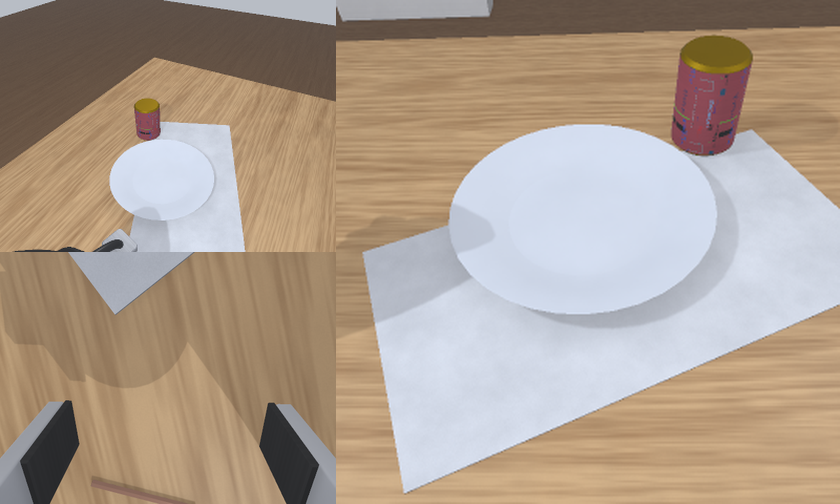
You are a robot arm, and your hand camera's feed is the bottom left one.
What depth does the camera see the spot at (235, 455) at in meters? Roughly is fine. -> 0.11 meters
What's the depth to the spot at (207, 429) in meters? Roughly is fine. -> 0.11 meters
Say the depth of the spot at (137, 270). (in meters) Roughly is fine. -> 0.11 meters
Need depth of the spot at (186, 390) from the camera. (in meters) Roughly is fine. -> 0.11 meters
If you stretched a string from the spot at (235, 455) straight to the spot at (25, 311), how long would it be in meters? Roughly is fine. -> 0.12 meters
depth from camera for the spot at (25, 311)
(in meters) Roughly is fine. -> 0.12 meters
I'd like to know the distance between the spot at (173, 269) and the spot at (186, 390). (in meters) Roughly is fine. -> 0.05 meters
